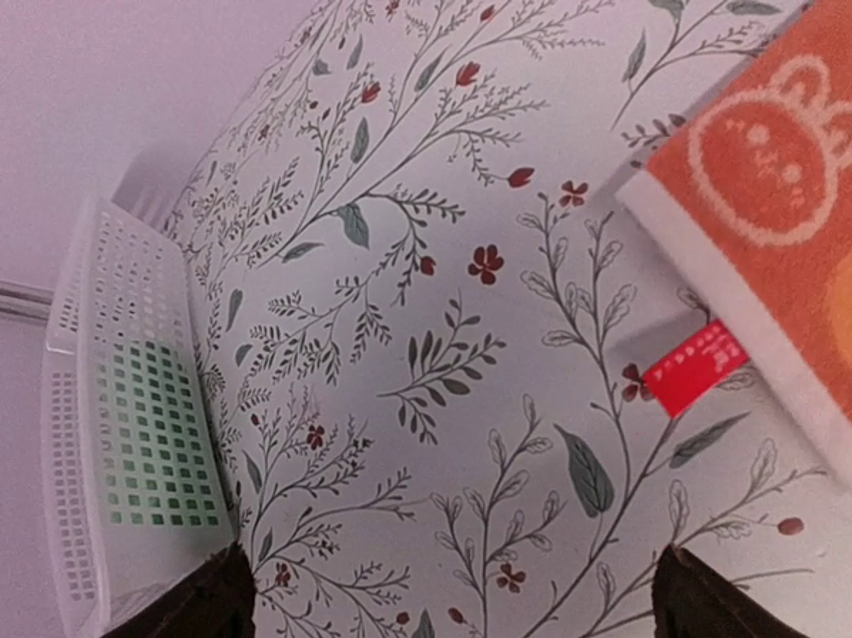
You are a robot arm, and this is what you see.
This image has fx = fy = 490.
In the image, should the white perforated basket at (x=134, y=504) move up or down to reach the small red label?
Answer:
up
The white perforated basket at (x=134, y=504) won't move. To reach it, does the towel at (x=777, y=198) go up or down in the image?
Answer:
down
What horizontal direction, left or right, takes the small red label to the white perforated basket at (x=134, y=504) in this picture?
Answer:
left
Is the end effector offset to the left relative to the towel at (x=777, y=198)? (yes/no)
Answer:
yes
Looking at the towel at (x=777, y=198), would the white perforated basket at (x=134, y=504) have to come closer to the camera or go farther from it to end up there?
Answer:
closer
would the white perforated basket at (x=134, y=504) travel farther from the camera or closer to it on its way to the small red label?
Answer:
closer
